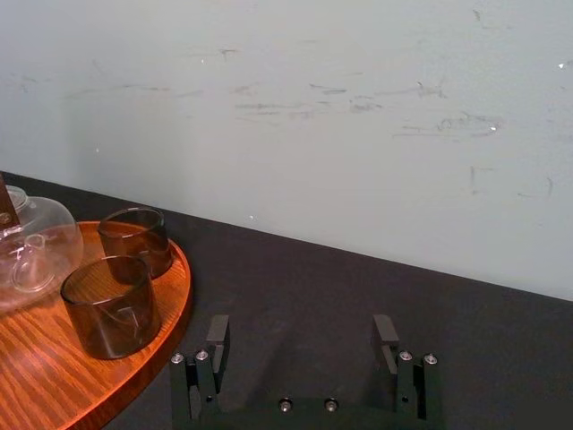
- Hey, which is nearer the camera, the spot at pixel column 495, row 343 or the spot at pixel column 511, row 286?
- The spot at pixel column 495, row 343 is closer to the camera.
- Kindly provide the distance between the spot at pixel column 448, row 328 and the teapot at column 36, row 252.
- Estimated: 385 mm.
- Need the closer of the spot at pixel column 166, row 323 and the spot at pixel column 208, row 392 to the camera.
- The spot at pixel column 208, row 392 is in front.
- Depth reading at the teapot at column 36, row 252?
- Around 327 mm.
- How distant is the spot at pixel column 166, row 323 from the spot at pixel column 511, row 286?
- ~352 mm
- Let me know the depth of the spot at pixel column 188, row 253.
- It's roughly 440 mm from the lens.
- What is the distance between the camera and the spot at pixel column 448, row 328?
- Roughly 313 mm.
- Checking: how far is the spot at pixel column 365, row 62 from my camera right now?
- Roughly 343 mm.
